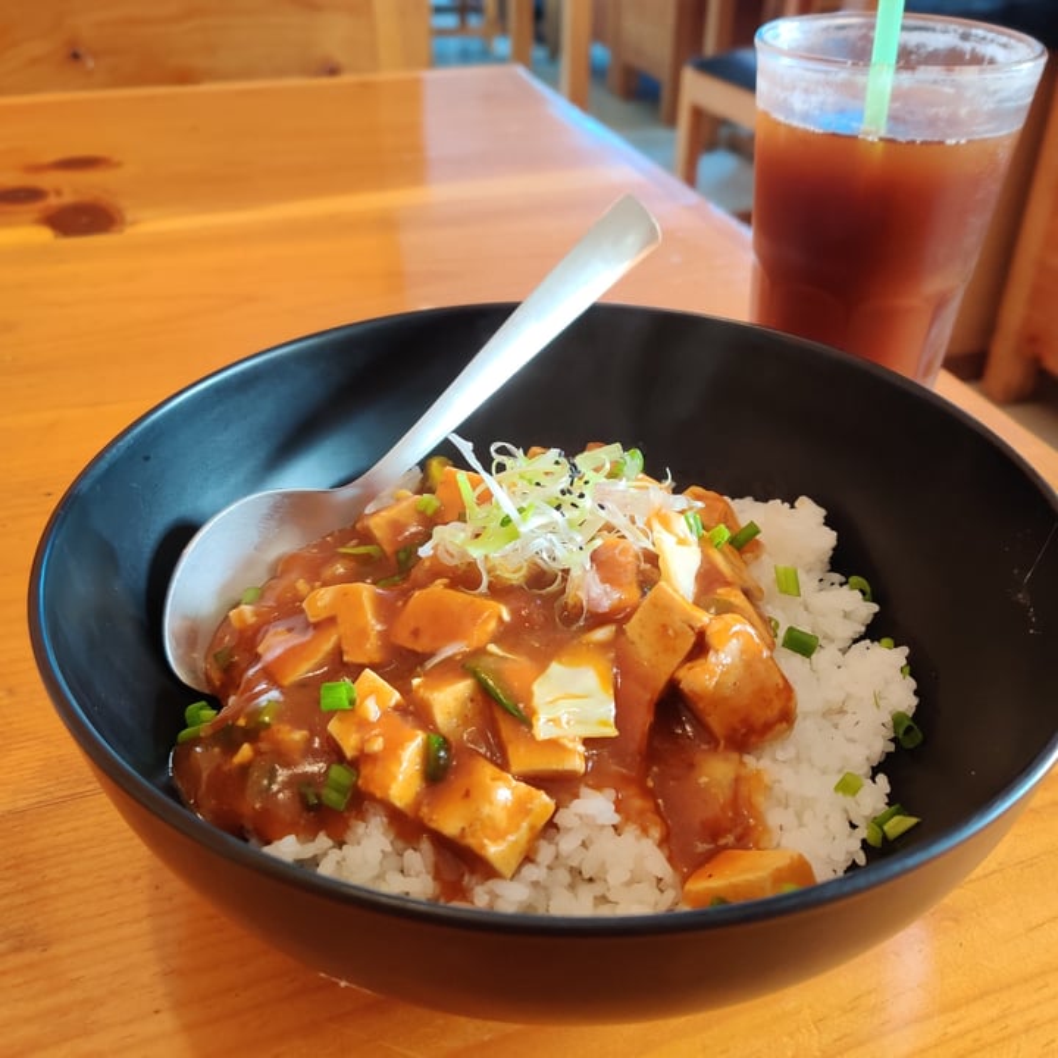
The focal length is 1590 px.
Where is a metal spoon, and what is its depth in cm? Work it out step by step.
Position in the image: (331, 509)
Endpoints: (163, 632), (653, 218)
Size in pixels = sqrt((653 - 163)^2 + (632 - 218)^2) = 641 px
True size: about 14.4 cm
Distance = focal length * true size / size in pixels = 1590 * 14.4 / 641 = 35.7 cm
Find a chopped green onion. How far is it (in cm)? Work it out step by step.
Position in the image: (497, 692)
Endpoints: (468, 661), (528, 725)
Size in pixels = sqrt((528 - 468)^2 + (725 - 661)^2) = 88 px
True size: about 1.7 cm
Distance = focal length * true size / size in pixels = 1590 * 1.7 / 88 = 30.7 cm
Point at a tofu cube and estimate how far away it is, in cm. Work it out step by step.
Position in the image: (487, 811)
Endpoints: (428, 786), (537, 836)
Size in pixels = sqrt((537 - 428)^2 + (836 - 786)^2) = 120 px
True size: about 2.2 cm
Distance = focal length * true size / size in pixels = 1590 * 2.2 / 120 = 29.2 cm
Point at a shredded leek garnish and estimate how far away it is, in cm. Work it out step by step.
Position in the image: (550, 512)
Endpoints: (420, 550), (685, 497)
Size in pixels = sqrt((685 - 420)^2 + (550 - 497)^2) = 270 px
True size: about 5.7 cm
Distance = focal length * true size / size in pixels = 1590 * 5.7 / 270 = 33.6 cm
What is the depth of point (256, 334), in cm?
46.3
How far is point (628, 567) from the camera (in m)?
0.33
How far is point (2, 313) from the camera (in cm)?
46.8
